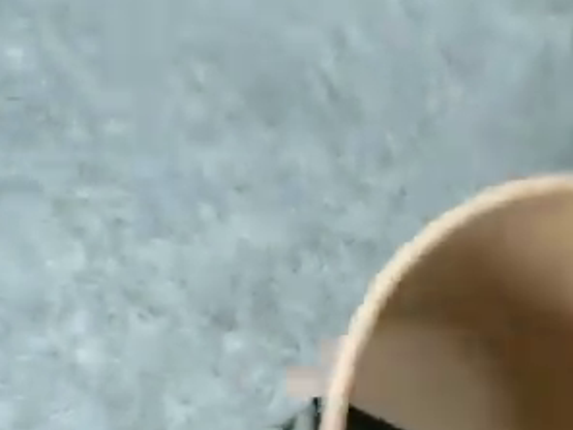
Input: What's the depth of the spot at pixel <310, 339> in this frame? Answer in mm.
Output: about 209 millimeters
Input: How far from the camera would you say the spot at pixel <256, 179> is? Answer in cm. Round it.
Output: about 21 centimeters
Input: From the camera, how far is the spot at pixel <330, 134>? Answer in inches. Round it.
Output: about 8 inches
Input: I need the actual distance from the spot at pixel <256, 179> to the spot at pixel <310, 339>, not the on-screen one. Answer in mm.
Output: about 40 millimeters
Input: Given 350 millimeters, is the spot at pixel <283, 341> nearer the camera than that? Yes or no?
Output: yes
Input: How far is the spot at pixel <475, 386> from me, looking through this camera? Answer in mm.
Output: about 182 millimeters
